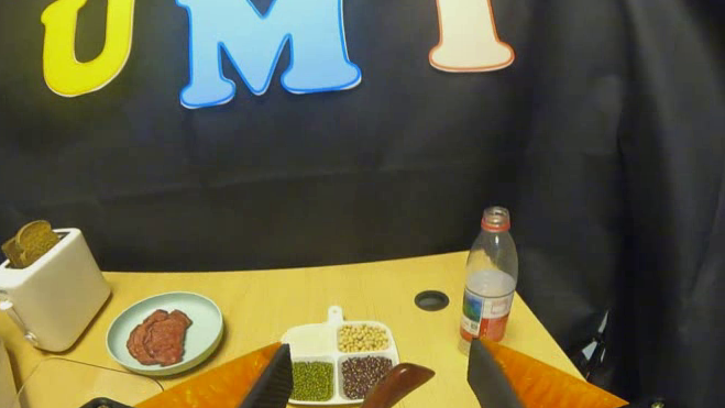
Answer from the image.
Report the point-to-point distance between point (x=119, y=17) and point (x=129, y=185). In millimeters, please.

404

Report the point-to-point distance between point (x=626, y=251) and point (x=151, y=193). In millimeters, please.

983

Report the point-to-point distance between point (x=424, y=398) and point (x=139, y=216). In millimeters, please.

649

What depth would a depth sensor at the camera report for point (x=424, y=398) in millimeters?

336

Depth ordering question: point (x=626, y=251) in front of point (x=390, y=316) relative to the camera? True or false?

False

